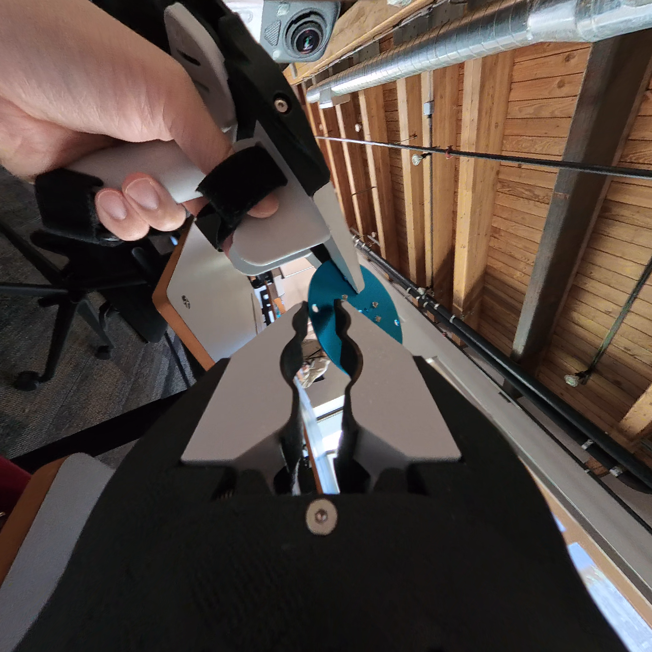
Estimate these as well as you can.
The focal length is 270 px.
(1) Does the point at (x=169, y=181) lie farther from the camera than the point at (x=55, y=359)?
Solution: Nope.
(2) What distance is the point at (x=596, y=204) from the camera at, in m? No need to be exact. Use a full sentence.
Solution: The distance between the lens and the point at (x=596, y=204) is 2.1 m.
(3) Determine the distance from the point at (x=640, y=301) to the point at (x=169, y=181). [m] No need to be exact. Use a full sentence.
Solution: The point at (x=169, y=181) lies at a distance from the point at (x=640, y=301) of about 3.2 m.
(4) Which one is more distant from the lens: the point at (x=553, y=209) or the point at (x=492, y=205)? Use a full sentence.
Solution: Out of the point at (x=553, y=209) and the point at (x=492, y=205), the one further from the camera is the point at (x=492, y=205).
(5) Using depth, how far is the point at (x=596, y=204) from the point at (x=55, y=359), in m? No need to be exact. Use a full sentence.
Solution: The actual distance between the point at (x=596, y=204) and the point at (x=55, y=359) is close to 3.4 m.
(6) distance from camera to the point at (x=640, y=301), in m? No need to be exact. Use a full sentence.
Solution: The camera sees the point at (x=640, y=301) at a depth of 2.1 m.
